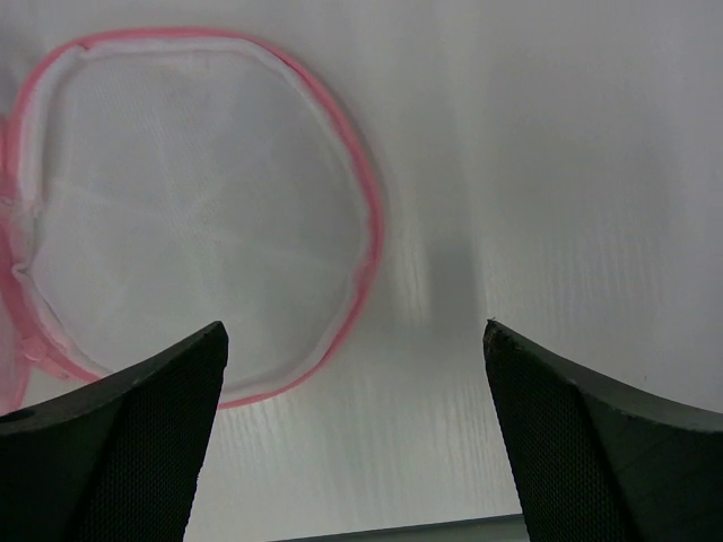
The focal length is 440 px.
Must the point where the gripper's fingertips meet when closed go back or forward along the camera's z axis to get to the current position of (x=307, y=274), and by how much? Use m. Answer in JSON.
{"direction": "forward", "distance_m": 0.039}

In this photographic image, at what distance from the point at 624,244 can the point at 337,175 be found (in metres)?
0.122

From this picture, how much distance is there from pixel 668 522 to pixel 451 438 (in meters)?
0.133

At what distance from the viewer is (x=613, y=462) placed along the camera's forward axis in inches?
2.91

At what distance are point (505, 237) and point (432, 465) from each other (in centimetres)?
10.4

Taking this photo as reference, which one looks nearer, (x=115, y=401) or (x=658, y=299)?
(x=115, y=401)

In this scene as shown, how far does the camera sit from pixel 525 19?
0.574ft

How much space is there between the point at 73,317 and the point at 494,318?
18.4 cm

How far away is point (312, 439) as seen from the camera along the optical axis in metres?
0.195

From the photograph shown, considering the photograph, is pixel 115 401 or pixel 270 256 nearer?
pixel 115 401

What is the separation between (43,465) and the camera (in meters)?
0.063

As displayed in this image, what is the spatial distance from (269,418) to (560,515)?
0.131m

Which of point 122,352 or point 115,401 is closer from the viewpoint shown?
point 115,401

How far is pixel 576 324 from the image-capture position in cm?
18.5

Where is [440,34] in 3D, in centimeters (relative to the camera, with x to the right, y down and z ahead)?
(3.3, -9.6, 17.7)

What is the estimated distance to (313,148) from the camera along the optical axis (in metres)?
0.183

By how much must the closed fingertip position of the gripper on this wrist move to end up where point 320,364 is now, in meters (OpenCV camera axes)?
(-0.015, 0.019, 0.042)

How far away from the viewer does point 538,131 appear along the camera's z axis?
0.179 metres

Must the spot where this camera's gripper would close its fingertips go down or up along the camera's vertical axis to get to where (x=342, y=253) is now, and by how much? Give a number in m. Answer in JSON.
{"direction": "up", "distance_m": 0.029}

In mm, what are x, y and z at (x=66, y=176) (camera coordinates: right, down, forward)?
(-127, -41, 189)

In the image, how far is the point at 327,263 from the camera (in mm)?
187

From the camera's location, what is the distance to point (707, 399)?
0.611 feet

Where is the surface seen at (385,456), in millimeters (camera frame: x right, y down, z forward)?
(12, 81, 194)

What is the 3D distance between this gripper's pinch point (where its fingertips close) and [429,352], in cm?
5.3

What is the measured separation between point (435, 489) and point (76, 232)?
194mm
